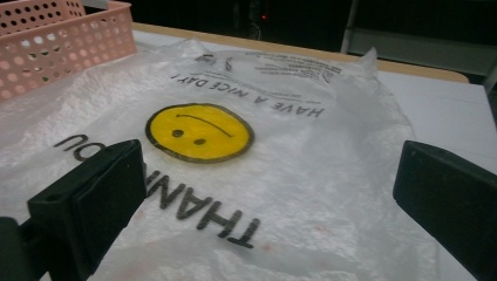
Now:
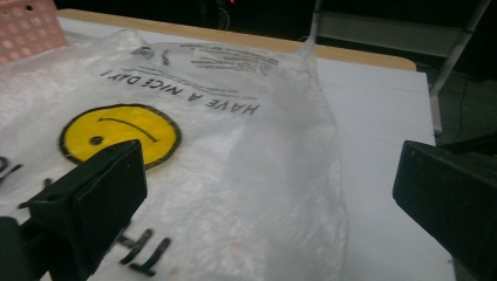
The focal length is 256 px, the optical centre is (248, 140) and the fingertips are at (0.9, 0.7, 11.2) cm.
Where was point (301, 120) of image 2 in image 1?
[373, 121]
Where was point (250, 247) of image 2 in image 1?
[336, 230]
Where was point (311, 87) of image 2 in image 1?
[381, 92]
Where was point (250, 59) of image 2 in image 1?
[313, 67]
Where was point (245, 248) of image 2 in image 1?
[332, 231]
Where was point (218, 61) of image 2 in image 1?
[283, 68]
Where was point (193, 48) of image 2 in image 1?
[259, 56]
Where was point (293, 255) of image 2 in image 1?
[381, 239]
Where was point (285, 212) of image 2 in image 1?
[367, 201]
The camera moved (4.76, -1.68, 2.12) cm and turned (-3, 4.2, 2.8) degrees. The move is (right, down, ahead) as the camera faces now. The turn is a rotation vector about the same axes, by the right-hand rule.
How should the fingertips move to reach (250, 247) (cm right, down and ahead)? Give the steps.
Match in image 1: (336, 230)
Lens distortion: small
With the camera's turn undone = (336, 230) rotated by (3, -4.2, -2.8) degrees = (318, 210)
Shift in x = 318 - 250 = 68 px
Pixels from centre = 318 - 248 = 70 px
Depth = (focal length * move right - pixels from centre * move ahead) / shift = (256 * 4.76 - 70 * 2.12) / 68 = (1218.56 - 148.4) / 68 = 1070.16 / 68 = 15.7 cm
Right of the camera = (x - centre x) * depth / focal length = (250 - 248) * 15.7 / 256 = 0.1 cm
Down from the camera = (y - centre y) * depth / focal length = (247 - 140) * 15.7 / 256 = 6.6 cm
From the fingertips = (right, down, depth) - fingertips = (0.1, 6.6, 15.7) - (0.9, 0.7, 11.2) = (-0.8, 5.9, 4.5) cm
Would closing now pinch that exact spot? no
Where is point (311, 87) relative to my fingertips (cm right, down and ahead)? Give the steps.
Match in image 1: (381, 92)
Lens distortion: small
With the camera's turn undone = (381, 92) rotated by (3, -4.2, -2.8) degrees = (357, 74)
Shift in x = 357 - 311 = 46 px
Pixels from centre = 357 - 248 = 109 px
Depth = (focal length * move right - pixels from centre * move ahead) / shift = (256 * 4.76 - 109 * 2.12) / 46 = (1218.56 - 231.08) / 46 = 987.48 / 46 = 21.5 cm
Right of the camera = (x - centre x) * depth / focal length = (311 - 248) * 21.5 / 256 = 5.3 cm
Down from the camera = (y - centre y) * depth / focal length = (87 - 140) * 21.5 / 256 = -4.5 cm
From the fingertips = (right, down, depth) - fingertips = (5.3, -4.5, 21.5) - (0.9, 0.7, 11.2) = (4.4, -5.2, 10.3) cm
Would closing now pinch that exact spot? no
